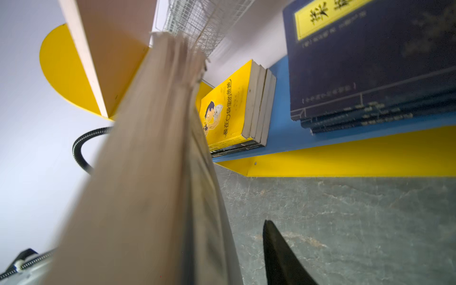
To place a cup beside the book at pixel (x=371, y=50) on the side away from the cartoon boy, should it go right or left of the book in the image? Right.
Which direction, right or left from the camera's perspective, does the cartoon boy travel if someone pushes it directly away from the book? Left.
Does the cartoon boy fail to be farther from the lens than the book? No.
When painting this scene from back to front, would the cartoon boy be painted after the book? No.
